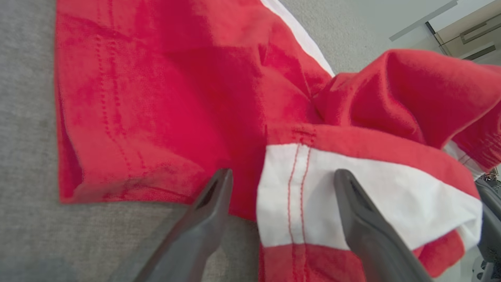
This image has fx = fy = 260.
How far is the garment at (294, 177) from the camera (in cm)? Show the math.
Actual size: about 17.6 cm
Edges: (56, 92), (476, 242)
Size in pixels = sqrt((476 - 56)^2 + (242 - 92)^2) = 446 px
Depth = focal length * actual size / size in pixels = 260 * 17.6 / 446 = 10.3 cm
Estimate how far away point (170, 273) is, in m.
0.06
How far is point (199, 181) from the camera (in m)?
0.10
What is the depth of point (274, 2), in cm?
15.5
